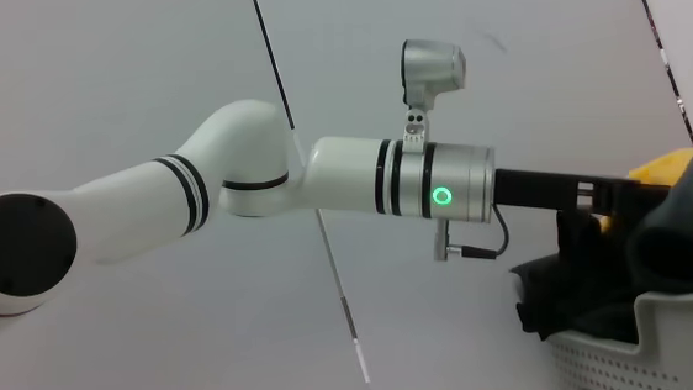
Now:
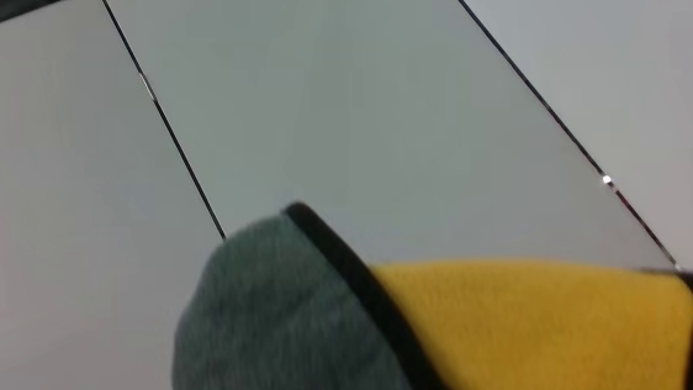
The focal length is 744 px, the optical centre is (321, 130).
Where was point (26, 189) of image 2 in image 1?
out of view
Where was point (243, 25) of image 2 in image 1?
out of view
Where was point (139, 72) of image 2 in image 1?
out of view
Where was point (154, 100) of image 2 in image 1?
out of view
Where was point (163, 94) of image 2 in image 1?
out of view
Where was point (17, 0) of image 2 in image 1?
out of view
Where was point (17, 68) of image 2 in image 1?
out of view
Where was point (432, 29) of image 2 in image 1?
out of view
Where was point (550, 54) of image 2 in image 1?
out of view
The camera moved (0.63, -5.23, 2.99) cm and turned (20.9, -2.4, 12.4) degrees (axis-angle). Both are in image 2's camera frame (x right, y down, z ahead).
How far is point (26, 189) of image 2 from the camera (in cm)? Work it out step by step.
Same point in image 1: out of view, so can't triangulate
Estimated depth ≈ 80.7 cm
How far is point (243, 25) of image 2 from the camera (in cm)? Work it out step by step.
Same point in image 1: out of view, so can't triangulate
Estimated depth ≈ 89.4 cm
